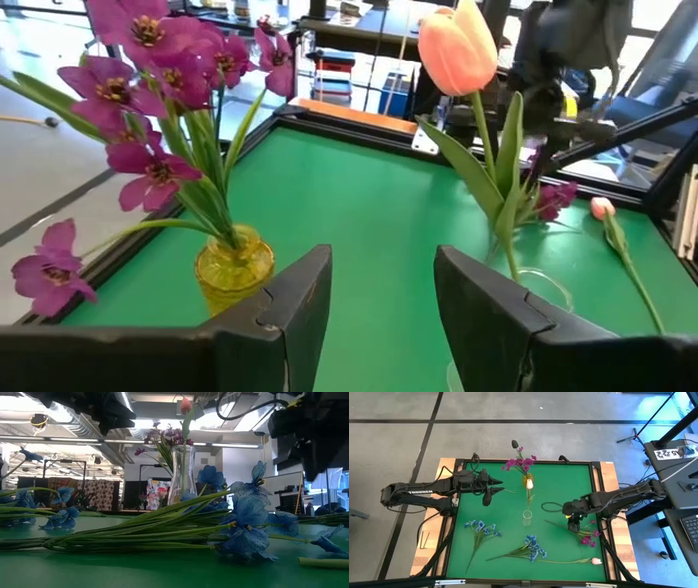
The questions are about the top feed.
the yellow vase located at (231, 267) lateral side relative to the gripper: Left.
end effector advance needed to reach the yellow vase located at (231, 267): 0.18 meters.
